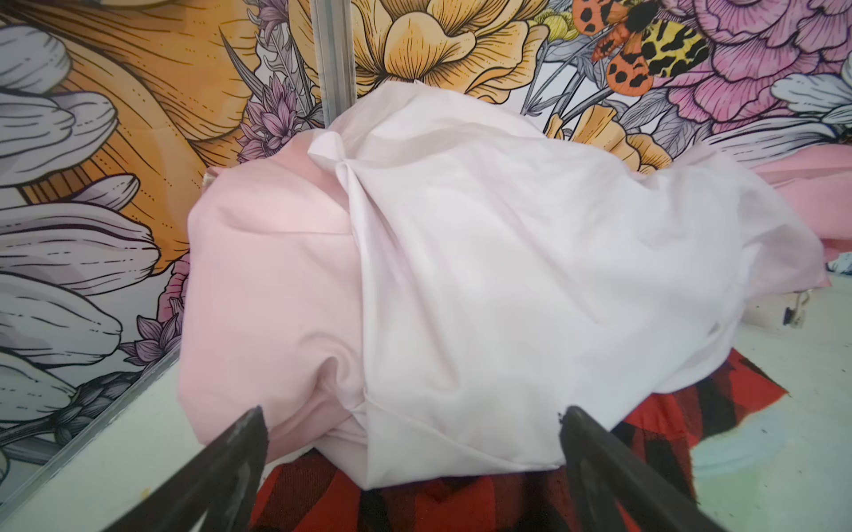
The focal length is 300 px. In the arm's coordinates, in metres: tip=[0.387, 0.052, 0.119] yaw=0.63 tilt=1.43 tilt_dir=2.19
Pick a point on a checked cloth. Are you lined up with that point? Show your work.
Checked cloth: pixel (691, 415)
Spot straight below the gripper: (407, 517)
Error right in the picture ≈ 0.167 m
Error up in the picture ≈ 0.044 m
Picture right, in the arm's axes = (cos(yaw), sin(yaw)) = (cos(0.63), sin(0.63)) = (0.808, 0.589)
Picture up, in the arm's axes = (-sin(yaw), cos(yaw)) = (-0.589, 0.808)
Move = error right × picture right + error up × picture up = 0.167 × (0.808, 0.589) + 0.044 × (-0.589, 0.808) = (0.109, 0.134) m
New position = tip + move = (0.387, 0.052) + (0.109, 0.134) = (0.496, 0.186) m
Length of the move = √(0.109² + 0.134²) = 0.173 m
Lined up (within 0.02 m)? 0.173 ≥ 0.02, so no
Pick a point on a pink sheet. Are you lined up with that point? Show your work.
Pink sheet: pixel (507, 276)
Spot straight below the gripper: (407, 517)
Error right in the picture ≈ 0.044 m
Error up in the picture ≈ 0.062 m
Picture right, in the arm's axes = (cos(yaw), sin(yaw)) = (cos(0.63), sin(0.63)) = (0.808, 0.589)
Picture up, in the arm's axes = (-sin(yaw), cos(yaw)) = (-0.589, 0.808)
Move = error right × picture right + error up × picture up = 0.044 × (0.808, 0.589) + 0.062 × (-0.589, 0.808) = (-0.001, 0.076) m
New position = tip + move = (0.387, 0.052) + (-0.001, 0.076) = (0.386, 0.128) m
Length of the move = √((-0.001)² + 0.076²) = 0.076 m
Lined up (within 0.02 m)? 0.076 ≥ 0.02, so no
